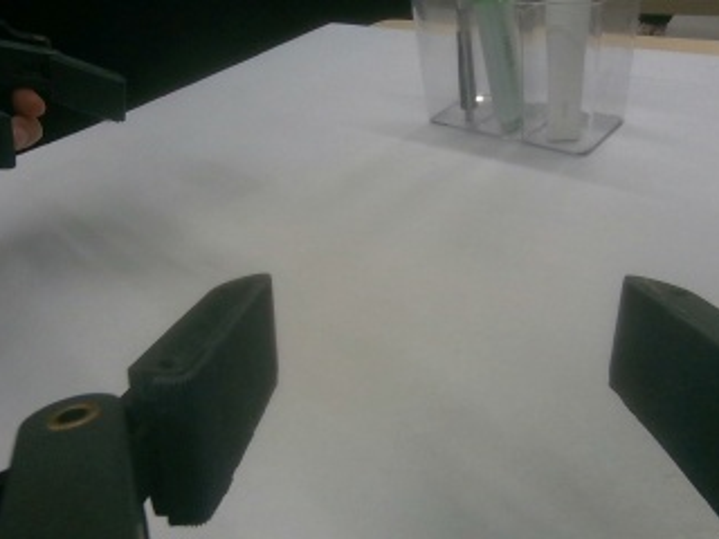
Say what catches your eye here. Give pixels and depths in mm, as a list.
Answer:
- holder [526,120]: 301 mm

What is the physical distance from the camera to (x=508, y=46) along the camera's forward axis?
27.9 cm

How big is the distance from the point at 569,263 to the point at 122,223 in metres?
0.29

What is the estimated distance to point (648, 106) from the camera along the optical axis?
31.8 cm

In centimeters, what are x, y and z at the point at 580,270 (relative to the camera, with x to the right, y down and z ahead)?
(10.2, 0.0, 21.7)

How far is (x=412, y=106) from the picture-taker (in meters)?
0.40

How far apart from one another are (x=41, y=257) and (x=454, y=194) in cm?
26.8

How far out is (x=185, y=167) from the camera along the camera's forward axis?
395mm

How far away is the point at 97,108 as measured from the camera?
279 mm

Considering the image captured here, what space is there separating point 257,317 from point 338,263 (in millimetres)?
175

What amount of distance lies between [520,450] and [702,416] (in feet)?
0.33

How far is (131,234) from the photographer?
32.9cm

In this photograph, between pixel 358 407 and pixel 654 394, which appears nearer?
pixel 654 394

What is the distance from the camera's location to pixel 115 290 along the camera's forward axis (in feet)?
0.93

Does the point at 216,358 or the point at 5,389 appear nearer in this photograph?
the point at 216,358

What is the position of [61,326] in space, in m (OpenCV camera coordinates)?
(-0.156, 0.030, 0.270)

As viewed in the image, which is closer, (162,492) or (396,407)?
(162,492)

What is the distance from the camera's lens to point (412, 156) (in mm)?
333
